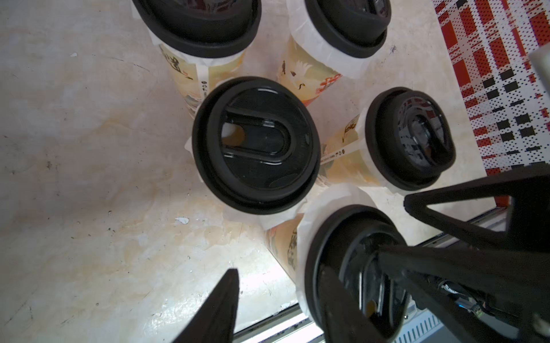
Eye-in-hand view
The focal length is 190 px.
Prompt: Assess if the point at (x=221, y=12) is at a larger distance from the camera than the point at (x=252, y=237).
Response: No

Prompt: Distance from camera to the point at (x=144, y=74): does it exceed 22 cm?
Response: Yes

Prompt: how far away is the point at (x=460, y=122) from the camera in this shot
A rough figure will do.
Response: 49 cm

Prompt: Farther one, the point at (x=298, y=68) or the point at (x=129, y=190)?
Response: The point at (x=129, y=190)

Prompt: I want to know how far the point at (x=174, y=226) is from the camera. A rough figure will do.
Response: 26 cm

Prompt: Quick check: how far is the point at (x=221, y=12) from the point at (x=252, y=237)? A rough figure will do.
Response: 25 cm

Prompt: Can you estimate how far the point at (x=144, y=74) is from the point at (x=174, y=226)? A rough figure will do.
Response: 21 cm

